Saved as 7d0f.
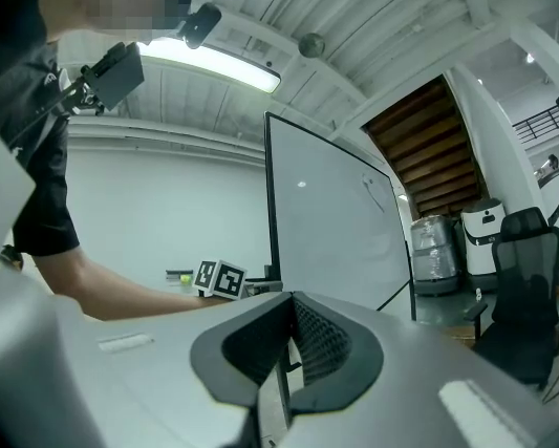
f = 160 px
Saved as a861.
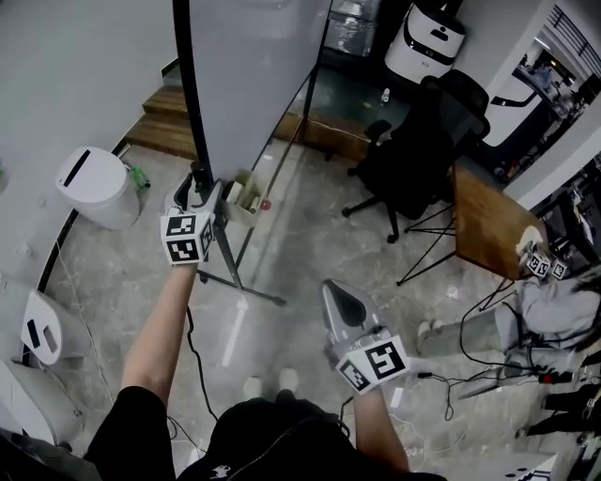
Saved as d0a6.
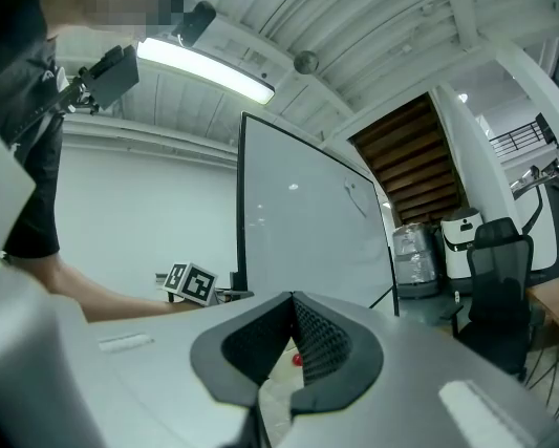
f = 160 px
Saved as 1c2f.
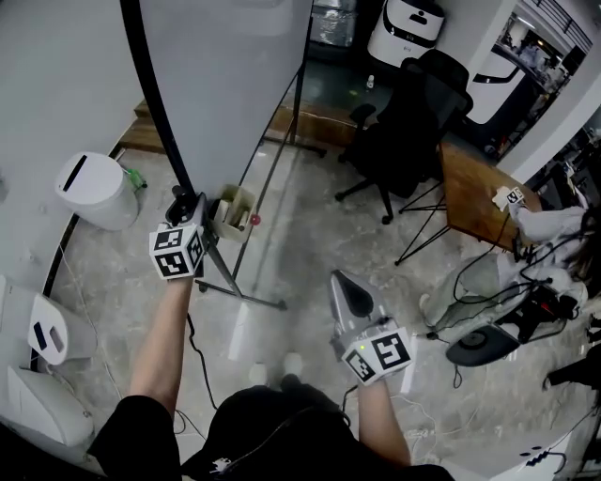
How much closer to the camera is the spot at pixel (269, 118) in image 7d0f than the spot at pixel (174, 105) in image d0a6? 0.81 metres.
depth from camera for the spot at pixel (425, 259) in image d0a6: 1.57 metres.
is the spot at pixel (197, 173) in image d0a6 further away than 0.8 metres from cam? Yes.
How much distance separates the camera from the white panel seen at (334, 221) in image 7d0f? 0.59 metres.
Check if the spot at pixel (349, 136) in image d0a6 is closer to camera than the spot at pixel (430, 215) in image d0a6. Yes.
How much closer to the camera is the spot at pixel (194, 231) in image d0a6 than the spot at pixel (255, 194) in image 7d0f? 0.45 metres.
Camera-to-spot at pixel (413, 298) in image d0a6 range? 1.67 metres.
